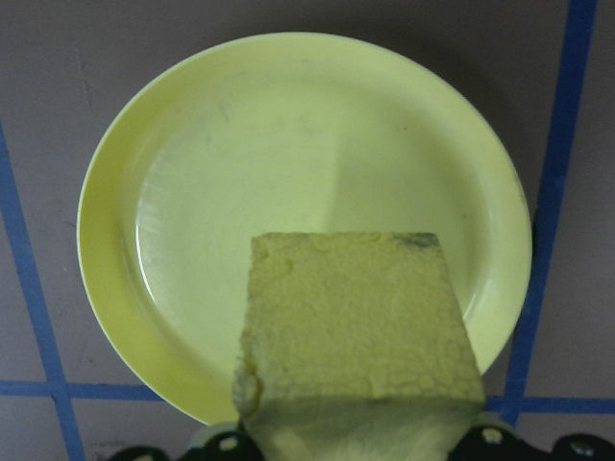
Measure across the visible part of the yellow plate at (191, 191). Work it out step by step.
Physical size ≈ 17.8 cm
Edges: (79, 258), (518, 178)
Size in pixels = sqrt((518 - 79)^2 + (258 - 178)^2) = 446 px
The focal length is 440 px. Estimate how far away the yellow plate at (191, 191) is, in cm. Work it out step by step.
Depth = focal length * physical size / size in pixels = 440 * 17.8 / 446 = 17.6 cm
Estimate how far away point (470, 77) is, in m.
0.17
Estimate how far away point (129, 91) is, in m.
0.18
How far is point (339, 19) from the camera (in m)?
0.17
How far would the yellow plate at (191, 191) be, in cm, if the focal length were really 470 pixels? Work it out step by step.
Depth = focal length * physical size / size in pixels = 470 * 17.8 / 446 = 18.8 cm
